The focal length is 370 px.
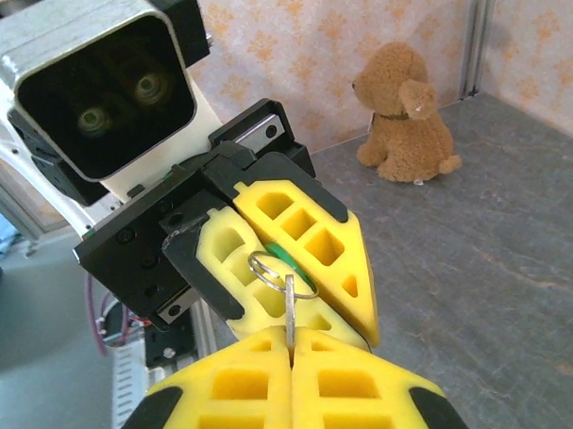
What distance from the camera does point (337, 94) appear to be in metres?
0.800

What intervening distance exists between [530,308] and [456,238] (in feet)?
0.451

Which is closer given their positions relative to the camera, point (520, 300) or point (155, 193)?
point (155, 193)

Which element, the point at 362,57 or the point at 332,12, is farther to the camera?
the point at 362,57

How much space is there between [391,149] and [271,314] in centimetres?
58.3

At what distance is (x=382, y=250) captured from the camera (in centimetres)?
56.4

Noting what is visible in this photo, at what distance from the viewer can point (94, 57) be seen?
0.094 meters

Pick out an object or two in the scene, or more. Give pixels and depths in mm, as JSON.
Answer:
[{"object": "green key", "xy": [293, 263], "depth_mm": 116}, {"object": "plain key", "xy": [290, 309], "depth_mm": 88}]

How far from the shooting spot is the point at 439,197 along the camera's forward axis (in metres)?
0.620

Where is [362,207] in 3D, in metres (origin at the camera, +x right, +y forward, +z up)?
(0.131, 0.639, 0.012)

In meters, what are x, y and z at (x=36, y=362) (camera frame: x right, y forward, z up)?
(-0.362, 0.541, -0.214)

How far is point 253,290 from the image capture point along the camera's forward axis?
11.1 centimetres

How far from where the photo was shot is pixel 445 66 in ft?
2.753

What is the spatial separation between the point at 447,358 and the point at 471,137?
0.470 meters

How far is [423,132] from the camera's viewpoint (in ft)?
1.974

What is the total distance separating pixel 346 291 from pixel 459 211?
545 millimetres

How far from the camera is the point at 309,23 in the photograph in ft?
2.253

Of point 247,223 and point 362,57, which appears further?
point 362,57
